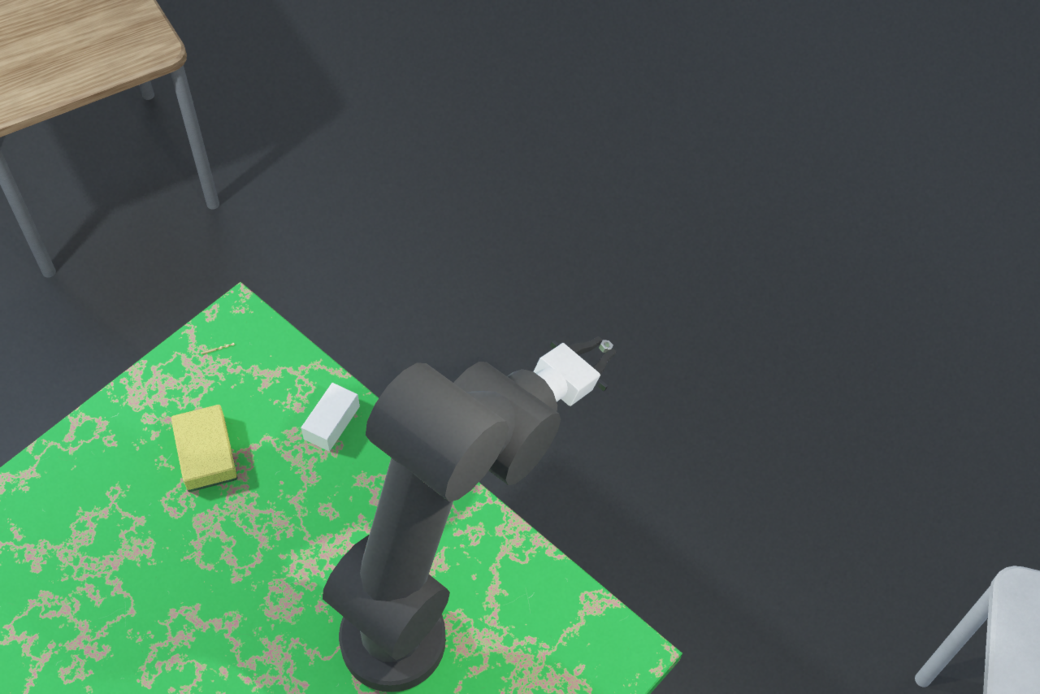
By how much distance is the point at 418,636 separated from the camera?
1.62 meters

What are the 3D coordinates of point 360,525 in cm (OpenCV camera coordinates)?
(-22.4, 25.1, 184.2)

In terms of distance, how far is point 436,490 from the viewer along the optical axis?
1.41 m

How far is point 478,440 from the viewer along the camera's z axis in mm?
1382

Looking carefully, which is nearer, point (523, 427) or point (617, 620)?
point (523, 427)

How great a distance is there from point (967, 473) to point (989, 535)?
13.5 centimetres

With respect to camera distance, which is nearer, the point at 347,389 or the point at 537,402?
the point at 537,402

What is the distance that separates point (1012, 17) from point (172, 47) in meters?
2.09

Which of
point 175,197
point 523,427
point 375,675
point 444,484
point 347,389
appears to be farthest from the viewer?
point 175,197

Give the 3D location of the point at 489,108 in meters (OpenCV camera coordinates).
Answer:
(-0.072, -0.566, 3.114)

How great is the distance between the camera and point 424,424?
1.39 meters

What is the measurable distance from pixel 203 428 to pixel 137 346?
92.0cm

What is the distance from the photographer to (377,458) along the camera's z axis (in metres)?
1.90

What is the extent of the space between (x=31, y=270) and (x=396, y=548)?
165.2 centimetres

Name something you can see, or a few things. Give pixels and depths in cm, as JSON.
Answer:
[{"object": "sponge", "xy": [204, 448], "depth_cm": 186.2}]

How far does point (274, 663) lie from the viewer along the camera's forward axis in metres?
1.73

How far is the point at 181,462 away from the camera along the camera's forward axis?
184.8 centimetres

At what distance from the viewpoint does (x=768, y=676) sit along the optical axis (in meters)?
2.38
